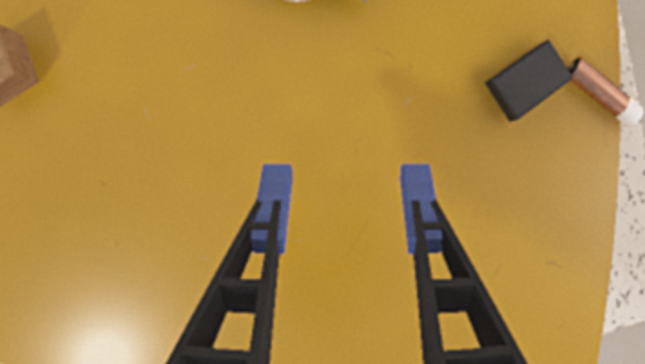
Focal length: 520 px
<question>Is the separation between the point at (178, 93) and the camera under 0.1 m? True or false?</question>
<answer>False.</answer>
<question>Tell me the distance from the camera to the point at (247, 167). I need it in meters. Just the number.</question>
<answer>0.261</answer>
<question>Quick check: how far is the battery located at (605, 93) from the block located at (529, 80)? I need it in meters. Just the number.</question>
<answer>0.048</answer>
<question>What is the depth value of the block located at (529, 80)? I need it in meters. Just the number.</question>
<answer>0.247</answer>
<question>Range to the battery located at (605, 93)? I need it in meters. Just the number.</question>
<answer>0.249</answer>
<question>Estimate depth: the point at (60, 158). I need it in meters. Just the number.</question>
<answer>0.260</answer>
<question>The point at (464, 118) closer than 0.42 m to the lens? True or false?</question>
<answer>True.</answer>
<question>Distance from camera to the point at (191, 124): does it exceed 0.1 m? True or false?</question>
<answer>True.</answer>
